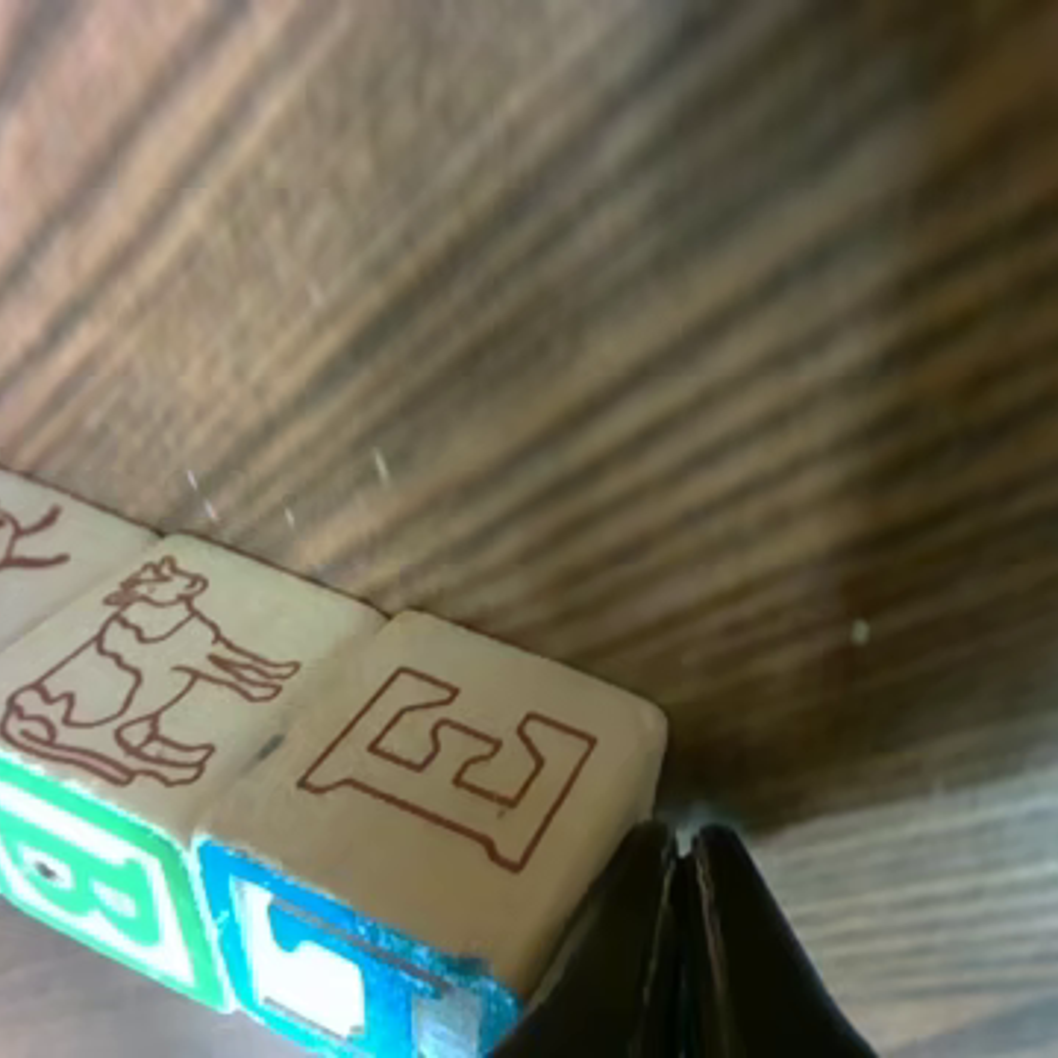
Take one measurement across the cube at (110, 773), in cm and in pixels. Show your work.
True span ≈ 4.3 cm
Endpoints: (51, 923), (203, 543)
Span in the image = √((203 - 51)² + (923 - 543)²) = 409 px
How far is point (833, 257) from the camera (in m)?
0.063
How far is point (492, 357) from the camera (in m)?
0.078
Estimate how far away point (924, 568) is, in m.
0.073
